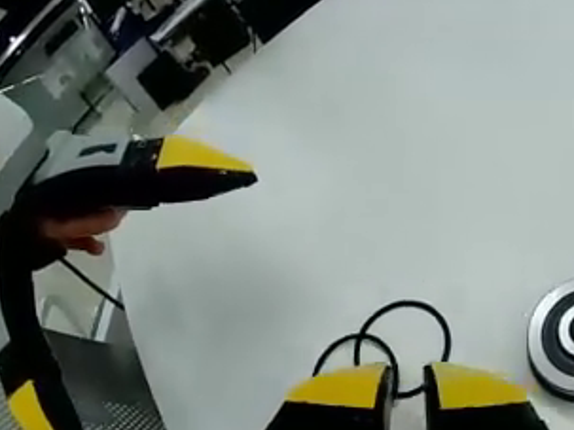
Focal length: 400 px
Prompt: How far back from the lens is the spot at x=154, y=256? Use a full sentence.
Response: The distance between the camera and the spot at x=154, y=256 comes out to 343 mm.

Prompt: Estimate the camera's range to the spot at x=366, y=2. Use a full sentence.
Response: Measured from the camera, the spot at x=366, y=2 is 440 mm away.

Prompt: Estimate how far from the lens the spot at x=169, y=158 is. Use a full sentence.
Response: Along the camera's viewing axis, the spot at x=169, y=158 is 183 mm out.

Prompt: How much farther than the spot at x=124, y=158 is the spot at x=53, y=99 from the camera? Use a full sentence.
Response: The camera's distance to the spot at x=53, y=99 is greater than its distance to the spot at x=124, y=158 by 4395 mm.

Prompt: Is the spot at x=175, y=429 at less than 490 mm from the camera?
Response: Yes

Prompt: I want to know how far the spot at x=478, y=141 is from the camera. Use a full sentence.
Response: Along the camera's viewing axis, the spot at x=478, y=141 is 198 mm out.

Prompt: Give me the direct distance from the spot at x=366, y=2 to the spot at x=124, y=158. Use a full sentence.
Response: As the crow flies, the spot at x=366, y=2 to the spot at x=124, y=158 is 385 mm.

